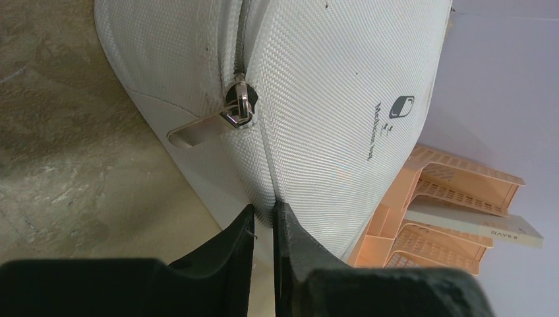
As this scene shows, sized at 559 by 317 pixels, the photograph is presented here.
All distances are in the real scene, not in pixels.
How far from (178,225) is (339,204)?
11.9 cm

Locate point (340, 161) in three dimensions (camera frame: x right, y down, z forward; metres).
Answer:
(0.034, 0.000, 0.171)

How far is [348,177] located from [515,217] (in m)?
0.681

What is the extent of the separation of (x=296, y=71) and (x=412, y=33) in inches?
3.93

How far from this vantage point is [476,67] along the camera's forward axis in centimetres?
74.4

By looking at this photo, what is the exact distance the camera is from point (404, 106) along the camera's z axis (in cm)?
20.8

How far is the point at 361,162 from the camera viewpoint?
0.194 m

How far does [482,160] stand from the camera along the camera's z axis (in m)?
0.750

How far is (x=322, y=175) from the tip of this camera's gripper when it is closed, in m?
0.036

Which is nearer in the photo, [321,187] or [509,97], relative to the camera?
[321,187]

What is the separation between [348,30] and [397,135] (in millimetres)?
116

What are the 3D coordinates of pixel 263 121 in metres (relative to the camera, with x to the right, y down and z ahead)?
(-0.008, -0.016, 0.114)

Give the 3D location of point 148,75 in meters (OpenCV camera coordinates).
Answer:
(-0.060, -0.038, 0.125)

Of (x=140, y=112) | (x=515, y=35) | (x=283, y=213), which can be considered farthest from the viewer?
(x=515, y=35)

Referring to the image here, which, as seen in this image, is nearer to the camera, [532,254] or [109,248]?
[109,248]

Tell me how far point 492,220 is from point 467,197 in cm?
14.1

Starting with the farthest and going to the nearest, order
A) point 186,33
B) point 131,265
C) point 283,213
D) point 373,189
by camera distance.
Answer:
1. point 373,189
2. point 283,213
3. point 186,33
4. point 131,265

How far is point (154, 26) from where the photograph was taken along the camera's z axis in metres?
0.109

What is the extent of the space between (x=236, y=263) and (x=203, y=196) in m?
0.112

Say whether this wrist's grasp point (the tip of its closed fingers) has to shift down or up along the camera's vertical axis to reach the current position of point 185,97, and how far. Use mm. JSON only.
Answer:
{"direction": "up", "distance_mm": 52}

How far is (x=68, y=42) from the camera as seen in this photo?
120mm

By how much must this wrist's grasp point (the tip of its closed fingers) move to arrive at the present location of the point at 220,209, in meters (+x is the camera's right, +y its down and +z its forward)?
(-0.032, 0.006, 0.031)

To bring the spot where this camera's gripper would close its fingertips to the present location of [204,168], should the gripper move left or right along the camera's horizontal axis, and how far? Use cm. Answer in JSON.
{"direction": "left", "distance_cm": 3.5}

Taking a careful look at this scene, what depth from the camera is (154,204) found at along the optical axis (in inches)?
7.32

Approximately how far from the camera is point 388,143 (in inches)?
8.46

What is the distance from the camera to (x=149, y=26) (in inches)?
4.34

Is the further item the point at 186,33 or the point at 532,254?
the point at 532,254
